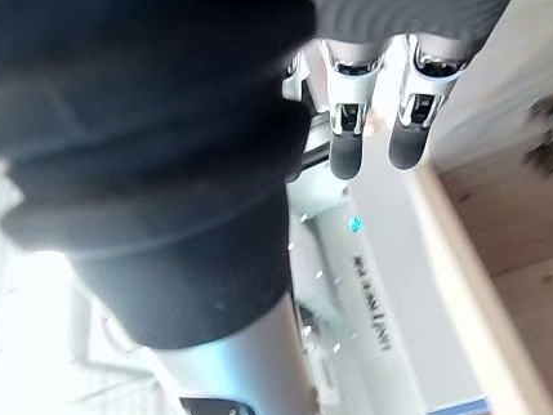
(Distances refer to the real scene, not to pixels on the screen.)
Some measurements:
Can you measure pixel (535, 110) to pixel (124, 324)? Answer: around 37.5 centimetres
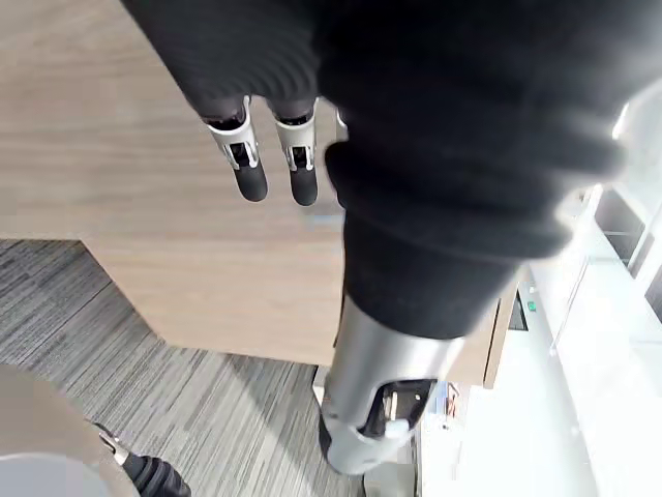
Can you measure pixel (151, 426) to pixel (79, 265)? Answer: around 45.7 centimetres
